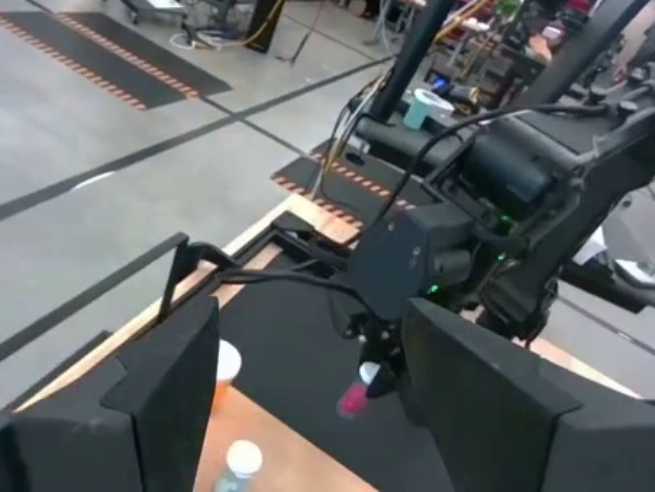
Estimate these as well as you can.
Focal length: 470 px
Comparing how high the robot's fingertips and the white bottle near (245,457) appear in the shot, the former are higher.
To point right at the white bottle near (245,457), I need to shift 0.030 m to the left and 0.230 m down.
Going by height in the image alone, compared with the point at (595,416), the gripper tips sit higher.
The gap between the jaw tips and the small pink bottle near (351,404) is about 0.405 m.
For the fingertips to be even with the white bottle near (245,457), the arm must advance 0.185 m.
